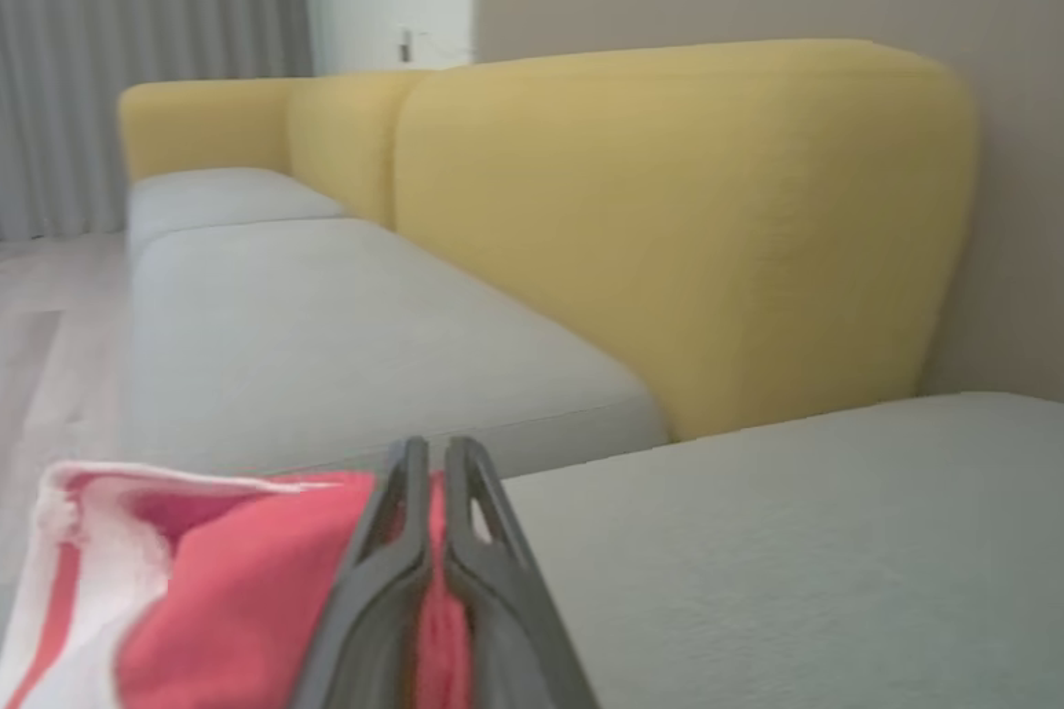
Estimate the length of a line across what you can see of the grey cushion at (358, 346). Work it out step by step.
Real size ≈ 58.0 cm
Endpoints: (134, 346), (591, 346)
Size in the image = 591 - 134 = 457 px
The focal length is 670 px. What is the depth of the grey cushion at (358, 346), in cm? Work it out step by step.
Depth = focal length · real size / size in the image = 670 · 58.0 / 457 = 85.0 cm
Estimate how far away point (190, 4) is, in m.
3.154
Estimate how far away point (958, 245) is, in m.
0.729
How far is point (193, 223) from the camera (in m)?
1.596
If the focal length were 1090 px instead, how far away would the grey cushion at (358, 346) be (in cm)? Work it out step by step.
Depth = focal length · real size / size in the image = 1090 · 58.0 / 457 = 138.3 cm
